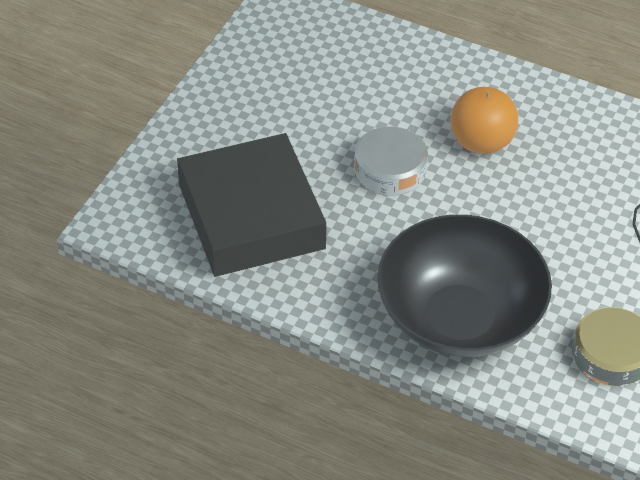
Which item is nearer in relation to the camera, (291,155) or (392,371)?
(392,371)

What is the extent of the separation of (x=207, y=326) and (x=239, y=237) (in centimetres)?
89.5

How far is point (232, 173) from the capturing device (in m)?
1.867

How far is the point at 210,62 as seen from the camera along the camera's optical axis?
2.050 m

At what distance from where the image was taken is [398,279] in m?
1.798

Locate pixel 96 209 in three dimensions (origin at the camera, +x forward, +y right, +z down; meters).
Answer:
(1.891, -0.256, -0.035)

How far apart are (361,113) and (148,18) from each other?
1.252 m

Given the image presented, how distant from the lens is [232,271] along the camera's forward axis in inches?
72.10

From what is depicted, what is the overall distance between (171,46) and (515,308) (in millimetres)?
1474

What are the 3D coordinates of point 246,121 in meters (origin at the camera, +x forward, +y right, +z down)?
(1.985, -0.088, -0.143)

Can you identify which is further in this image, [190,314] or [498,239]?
[190,314]

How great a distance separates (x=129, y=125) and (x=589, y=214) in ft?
4.177

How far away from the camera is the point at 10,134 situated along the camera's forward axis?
2956 mm

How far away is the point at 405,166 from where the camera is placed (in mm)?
1894

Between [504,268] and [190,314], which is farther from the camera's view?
[190,314]

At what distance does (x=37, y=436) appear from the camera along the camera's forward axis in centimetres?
254.3

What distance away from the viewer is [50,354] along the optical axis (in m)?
2.644

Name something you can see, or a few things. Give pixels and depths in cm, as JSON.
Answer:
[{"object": "box", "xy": [251, 204], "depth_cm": 183.7}]
